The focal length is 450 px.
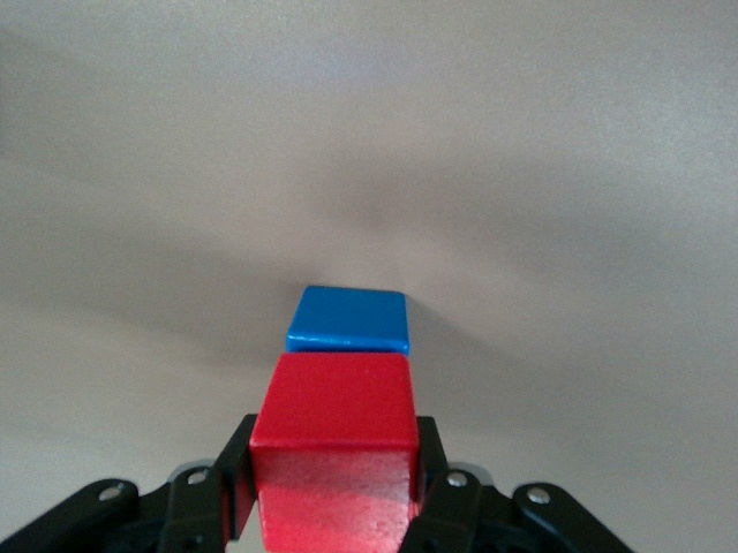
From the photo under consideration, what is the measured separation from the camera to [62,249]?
0.218 metres

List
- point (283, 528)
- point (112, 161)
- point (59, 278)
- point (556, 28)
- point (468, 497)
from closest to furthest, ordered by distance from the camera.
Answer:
point (468, 497)
point (283, 528)
point (556, 28)
point (112, 161)
point (59, 278)

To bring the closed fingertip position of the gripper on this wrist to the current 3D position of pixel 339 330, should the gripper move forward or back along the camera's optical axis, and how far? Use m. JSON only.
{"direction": "forward", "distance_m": 0.022}

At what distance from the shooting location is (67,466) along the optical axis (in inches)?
10.82

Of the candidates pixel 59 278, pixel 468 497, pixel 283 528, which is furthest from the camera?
pixel 59 278

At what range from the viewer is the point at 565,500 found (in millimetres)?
105

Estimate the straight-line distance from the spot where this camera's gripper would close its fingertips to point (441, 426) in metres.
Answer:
0.106

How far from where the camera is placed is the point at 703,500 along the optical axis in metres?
0.270

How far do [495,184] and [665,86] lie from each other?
0.077 metres

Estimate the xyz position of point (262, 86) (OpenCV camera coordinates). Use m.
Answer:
(-0.046, -0.080, 0.186)

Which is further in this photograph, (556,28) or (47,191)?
(47,191)

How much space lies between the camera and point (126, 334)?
0.236m

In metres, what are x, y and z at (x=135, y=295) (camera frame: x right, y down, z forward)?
(-0.121, 0.009, 0.226)

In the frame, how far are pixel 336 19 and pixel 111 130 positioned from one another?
10.9 centimetres

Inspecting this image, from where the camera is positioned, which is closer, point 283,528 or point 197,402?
point 283,528

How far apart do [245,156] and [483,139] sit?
0.105 m

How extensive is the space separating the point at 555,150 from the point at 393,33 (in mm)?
84

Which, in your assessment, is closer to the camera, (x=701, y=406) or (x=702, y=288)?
(x=702, y=288)

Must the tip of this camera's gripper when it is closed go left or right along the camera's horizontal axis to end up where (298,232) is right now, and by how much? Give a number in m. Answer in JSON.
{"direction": "left", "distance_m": 0.024}

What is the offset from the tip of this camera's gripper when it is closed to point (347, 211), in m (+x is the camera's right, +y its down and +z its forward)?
(0.000, -0.091, 0.042)

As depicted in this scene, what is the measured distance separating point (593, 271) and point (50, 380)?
29.7 centimetres

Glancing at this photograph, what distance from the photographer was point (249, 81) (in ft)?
0.608

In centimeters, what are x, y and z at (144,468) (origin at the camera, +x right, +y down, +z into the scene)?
(-14.1, 11.8, 27.4)

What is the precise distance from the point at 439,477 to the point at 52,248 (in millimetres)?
213

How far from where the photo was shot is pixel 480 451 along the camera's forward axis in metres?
0.260

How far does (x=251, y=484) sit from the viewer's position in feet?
0.452

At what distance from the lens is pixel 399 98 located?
0.611 feet
